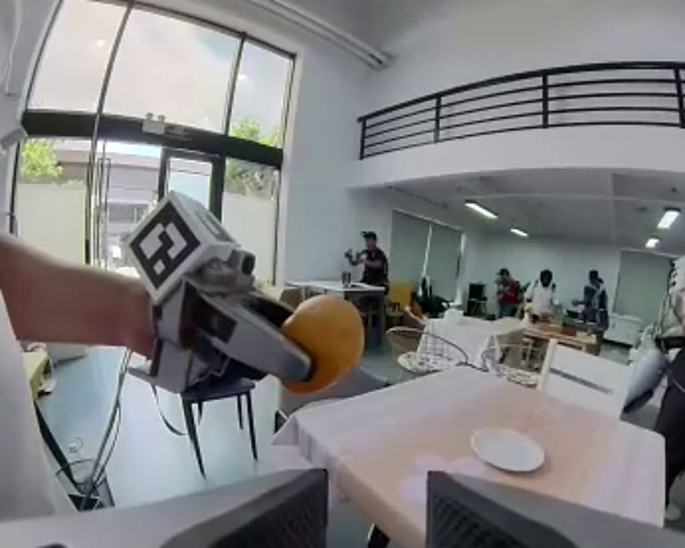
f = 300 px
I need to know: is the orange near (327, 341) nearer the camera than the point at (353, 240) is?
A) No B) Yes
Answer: B) Yes
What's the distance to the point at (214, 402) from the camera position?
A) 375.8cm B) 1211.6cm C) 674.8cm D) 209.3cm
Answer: D) 209.3cm
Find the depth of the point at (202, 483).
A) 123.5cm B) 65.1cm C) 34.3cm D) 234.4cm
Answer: A) 123.5cm
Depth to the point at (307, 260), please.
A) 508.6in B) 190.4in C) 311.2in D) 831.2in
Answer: B) 190.4in
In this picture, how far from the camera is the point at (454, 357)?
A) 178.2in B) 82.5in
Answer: B) 82.5in
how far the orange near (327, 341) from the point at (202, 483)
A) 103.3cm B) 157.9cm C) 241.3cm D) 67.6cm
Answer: B) 157.9cm
